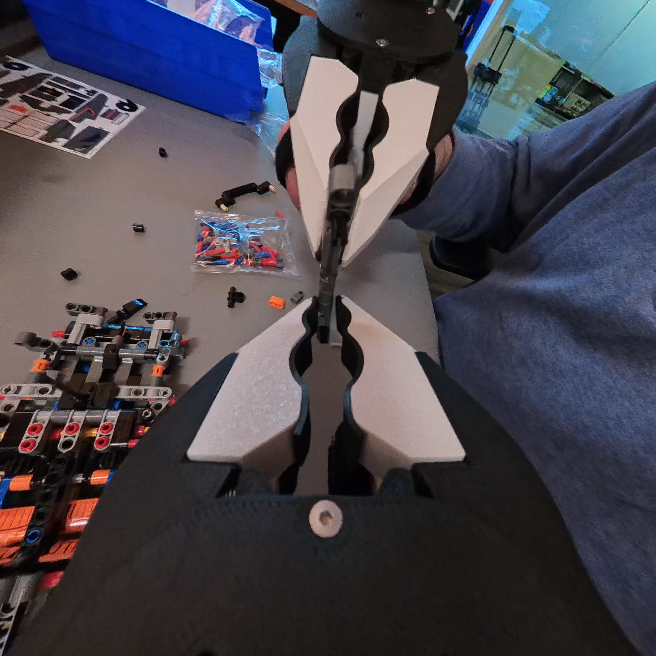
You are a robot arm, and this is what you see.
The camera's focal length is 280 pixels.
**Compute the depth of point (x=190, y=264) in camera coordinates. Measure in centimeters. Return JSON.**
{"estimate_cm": 27.7}

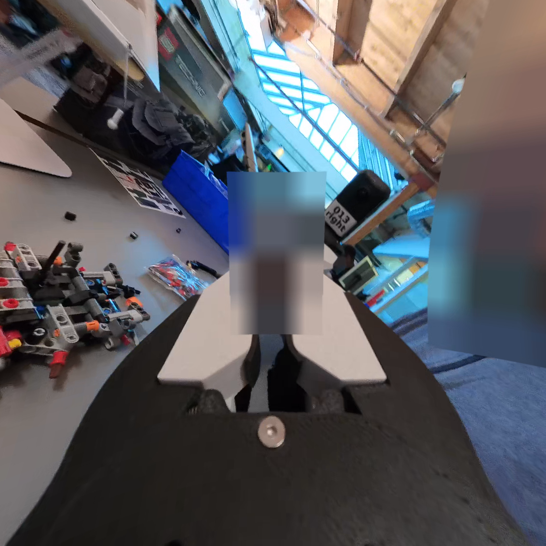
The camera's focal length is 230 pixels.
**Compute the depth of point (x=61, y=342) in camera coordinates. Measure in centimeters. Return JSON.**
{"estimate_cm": 14.4}

